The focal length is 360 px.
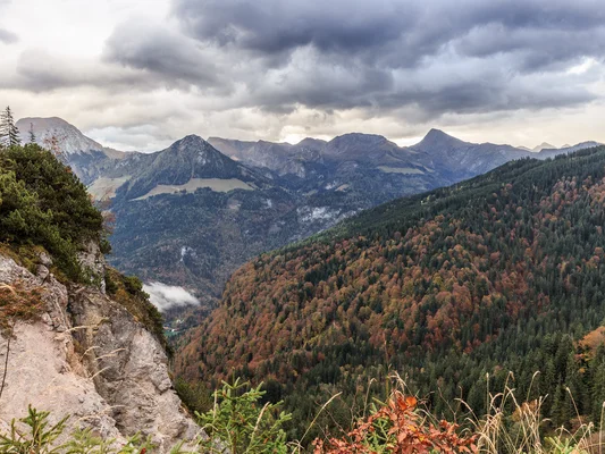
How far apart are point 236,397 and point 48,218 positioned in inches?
657

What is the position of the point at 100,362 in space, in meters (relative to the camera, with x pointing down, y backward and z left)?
(6.71, -17.75, 10.00)

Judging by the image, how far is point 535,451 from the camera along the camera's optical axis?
5224 mm

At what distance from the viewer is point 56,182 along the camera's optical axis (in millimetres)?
22766

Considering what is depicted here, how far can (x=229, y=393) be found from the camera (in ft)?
24.7

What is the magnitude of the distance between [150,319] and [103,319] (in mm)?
9548

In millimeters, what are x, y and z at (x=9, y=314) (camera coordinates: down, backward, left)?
(3089, -12511, 10289)

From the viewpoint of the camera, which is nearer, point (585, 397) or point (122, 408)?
point (122, 408)

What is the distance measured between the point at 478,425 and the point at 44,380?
42.2 ft

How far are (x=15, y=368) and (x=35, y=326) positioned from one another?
1.95 m

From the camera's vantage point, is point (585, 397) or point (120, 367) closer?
point (120, 367)

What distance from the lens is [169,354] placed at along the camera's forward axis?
30.0 meters

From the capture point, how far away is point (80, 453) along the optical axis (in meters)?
4.26

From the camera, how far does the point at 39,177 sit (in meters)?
22.7

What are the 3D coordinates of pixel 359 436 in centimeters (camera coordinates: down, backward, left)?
(275, -480, -74)

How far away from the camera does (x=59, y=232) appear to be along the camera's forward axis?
2024 cm

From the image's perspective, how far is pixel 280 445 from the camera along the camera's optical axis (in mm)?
7236

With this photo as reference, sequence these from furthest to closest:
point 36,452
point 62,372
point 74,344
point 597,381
point 597,381 > point 74,344 > point 62,372 > point 36,452

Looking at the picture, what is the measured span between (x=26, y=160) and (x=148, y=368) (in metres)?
15.6

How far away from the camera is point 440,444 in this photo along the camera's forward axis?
429 centimetres

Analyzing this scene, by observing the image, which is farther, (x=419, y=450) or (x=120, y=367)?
(x=120, y=367)

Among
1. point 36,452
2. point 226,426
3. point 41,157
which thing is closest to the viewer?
point 36,452

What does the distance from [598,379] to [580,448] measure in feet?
305
